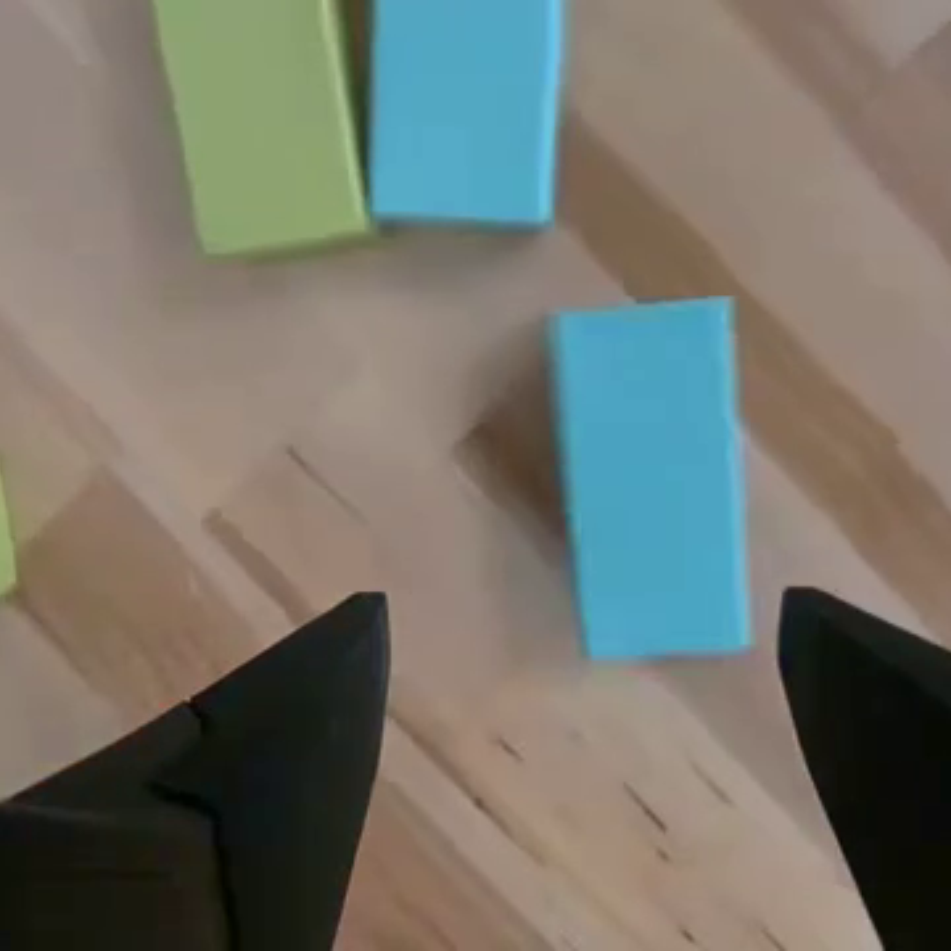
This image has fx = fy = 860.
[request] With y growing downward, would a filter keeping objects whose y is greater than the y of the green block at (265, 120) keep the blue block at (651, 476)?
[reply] yes
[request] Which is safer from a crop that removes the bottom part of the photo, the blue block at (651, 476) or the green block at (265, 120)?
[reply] the green block
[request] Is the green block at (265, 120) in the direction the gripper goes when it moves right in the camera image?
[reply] no
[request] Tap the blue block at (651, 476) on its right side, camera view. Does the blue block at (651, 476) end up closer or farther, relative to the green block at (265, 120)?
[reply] closer
